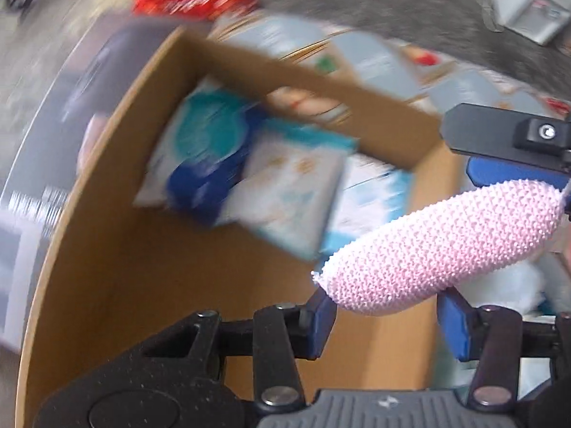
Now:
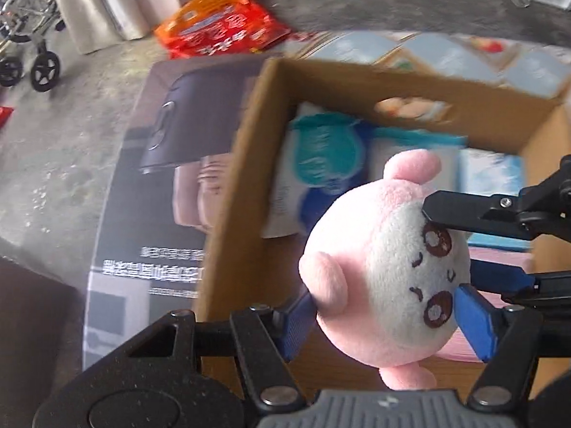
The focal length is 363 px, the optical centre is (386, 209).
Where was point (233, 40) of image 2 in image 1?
[197, 1]
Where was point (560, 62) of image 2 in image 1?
[494, 89]
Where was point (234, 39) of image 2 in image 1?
[198, 1]
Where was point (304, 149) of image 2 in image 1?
[189, 124]
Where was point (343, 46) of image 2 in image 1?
[272, 29]
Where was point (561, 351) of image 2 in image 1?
on the gripper
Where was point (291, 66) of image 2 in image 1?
[195, 41]
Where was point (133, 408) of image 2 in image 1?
on the gripper
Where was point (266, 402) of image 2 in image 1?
on the gripper
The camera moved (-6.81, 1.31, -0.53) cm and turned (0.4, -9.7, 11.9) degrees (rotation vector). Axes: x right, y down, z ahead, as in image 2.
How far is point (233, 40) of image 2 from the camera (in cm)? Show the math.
Match in image 1: (197, 1)
Lens distortion: too large to triangulate
Estimated depth ≈ 107.2 cm
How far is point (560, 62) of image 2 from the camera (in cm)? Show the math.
Match in image 1: (494, 89)
Lens distortion: too large to triangulate
Estimated depth ≈ 51.8 cm
